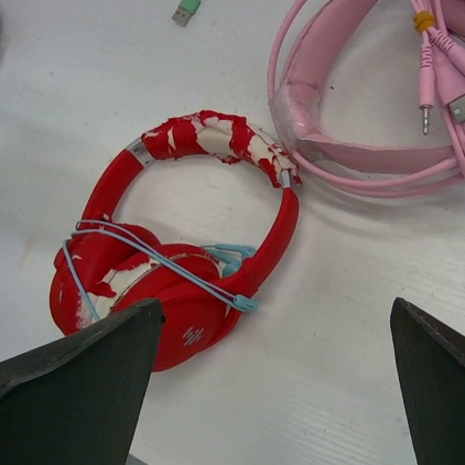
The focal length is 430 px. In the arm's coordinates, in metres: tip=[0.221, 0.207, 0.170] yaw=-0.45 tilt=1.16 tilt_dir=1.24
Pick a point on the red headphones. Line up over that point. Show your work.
Red headphones: at (110, 272)
Going straight down, the gripper lands at: (344, 343)
Offset right in the picture ~ -0.129 m
Offset up in the picture ~ 0.037 m
Picture right, in the arm's axes = (cos(yaw), sin(yaw)) = (cos(-0.45), sin(-0.45)) = (0.900, -0.435)
Picture up, in the arm's axes = (-sin(yaw), cos(yaw)) = (0.435, 0.900)
Move = offset right * picture right + offset up * picture up = -0.129 * (0.900, -0.435) + 0.037 * (0.435, 0.900) = (-0.100, 0.089) m
Goal = tip + move = (0.221, 0.207) + (-0.100, 0.089) = (0.121, 0.296) m
Length of the move = sqrt((-0.100)**2 + 0.089**2) = 0.134 m
Lined up to begin with (within 0.02 m)? 0.134 >= 0.02, so no
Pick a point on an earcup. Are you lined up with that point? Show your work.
Earcup: at (98, 253)
Going straight down, the gripper lands at: (344, 343)
Offset right in the picture ~ -0.142 m
Offset up in the picture ~ 0.050 m
Picture right, in the arm's axes = (cos(yaw), sin(yaw)) = (cos(-0.45), sin(-0.45)) = (0.900, -0.435)
Picture up, in the arm's axes = (-sin(yaw), cos(yaw)) = (0.435, 0.900)
Move = offset right * picture right + offset up * picture up = -0.142 * (0.900, -0.435) + 0.050 * (0.435, 0.900) = (-0.106, 0.107) m
Goal = tip + move = (0.221, 0.207) + (-0.106, 0.107) = (0.115, 0.314) m
Length of the move = sqrt((-0.106)**2 + 0.107**2) = 0.151 m
Lined up (within 0.02 m)? 0.151 >= 0.02, so no
